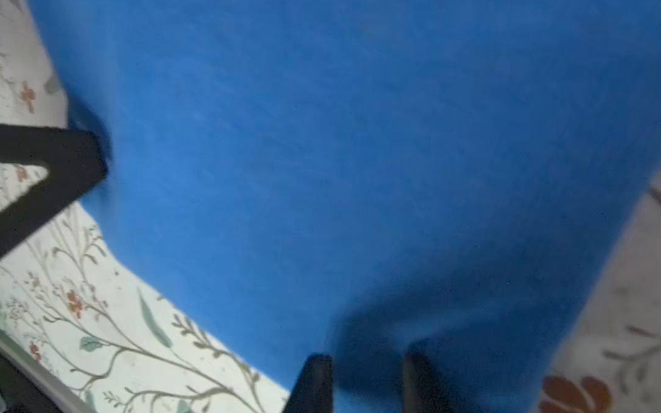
farther object (pixel x=447, y=380 | pixel x=341, y=387) ... pixel x=341, y=387
farther object (pixel x=302, y=343 | pixel x=61, y=357) ... pixel x=61, y=357
farther object (pixel x=515, y=24 | pixel x=474, y=406) ... pixel x=474, y=406
pixel x=47, y=232 depth from viewpoint ... 24 cm
distance from pixel x=302, y=343 to pixel x=447, y=380 ... 4 cm
